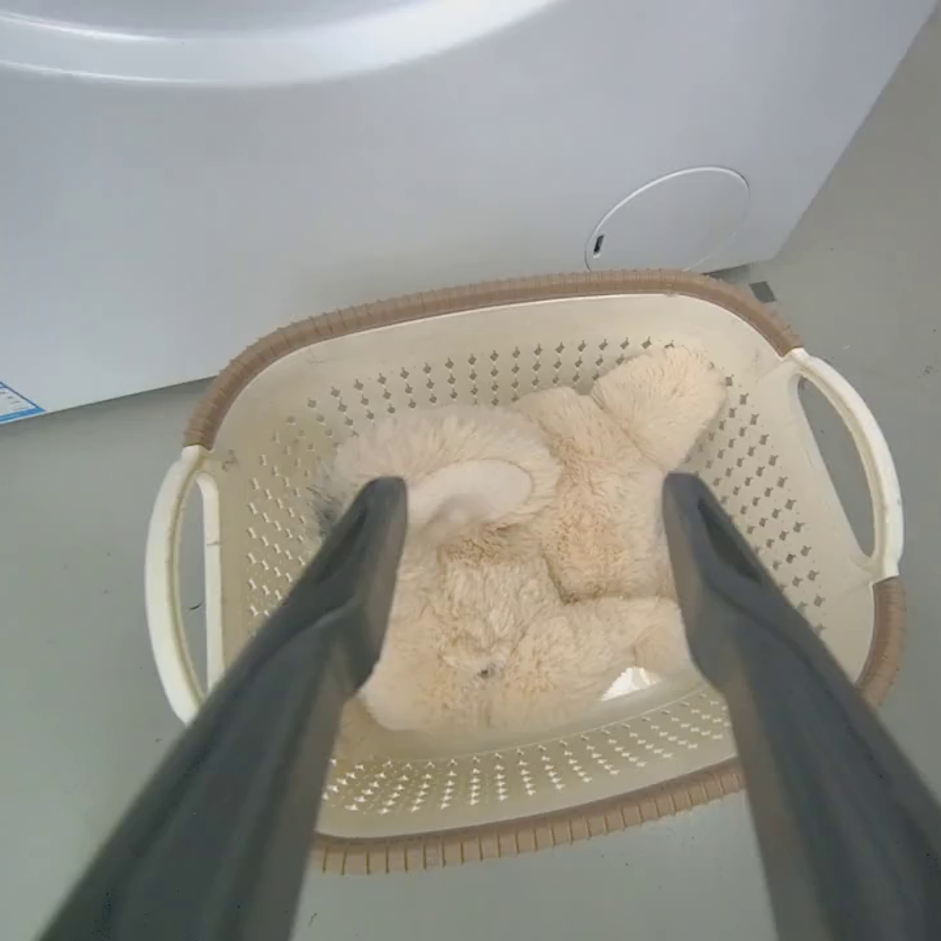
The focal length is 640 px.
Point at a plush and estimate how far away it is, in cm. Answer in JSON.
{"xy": [536, 609], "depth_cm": 29.5}
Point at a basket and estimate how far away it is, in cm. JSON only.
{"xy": [437, 801], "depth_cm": 25.6}
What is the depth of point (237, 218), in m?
0.309
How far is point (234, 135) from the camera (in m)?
0.267
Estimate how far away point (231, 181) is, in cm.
28.9
